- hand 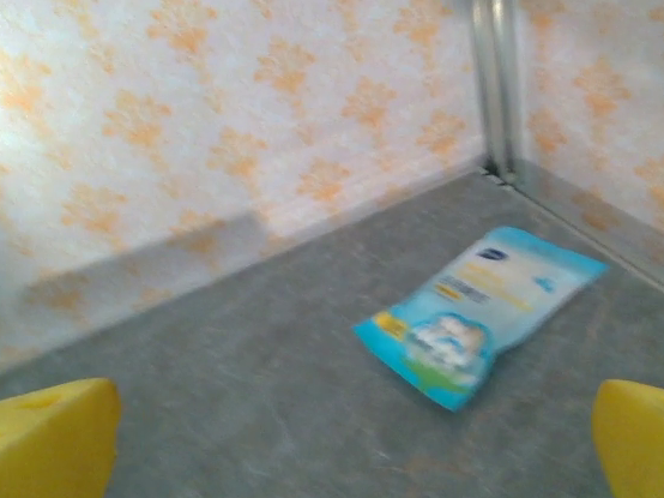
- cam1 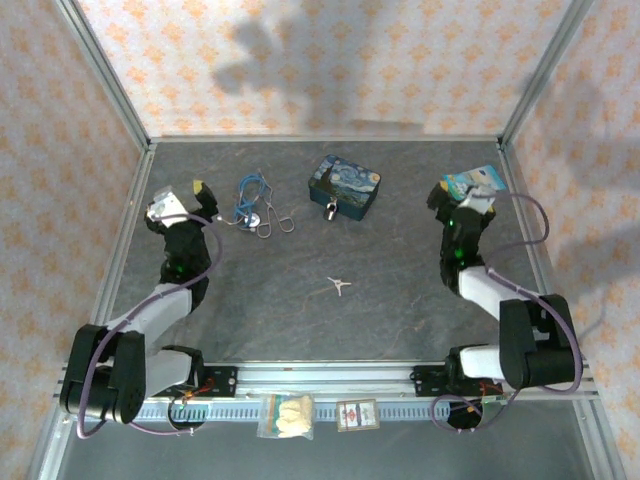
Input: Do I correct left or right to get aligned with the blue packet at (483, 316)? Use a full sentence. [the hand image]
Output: The side of the gripper that the blue packet at (483, 316) is on is the right.
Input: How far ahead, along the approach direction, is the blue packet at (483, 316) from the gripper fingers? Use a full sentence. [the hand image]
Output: Depth-wise, along the approach, the blue packet at (483, 316) lies in front of the fingers by 19.6 cm.
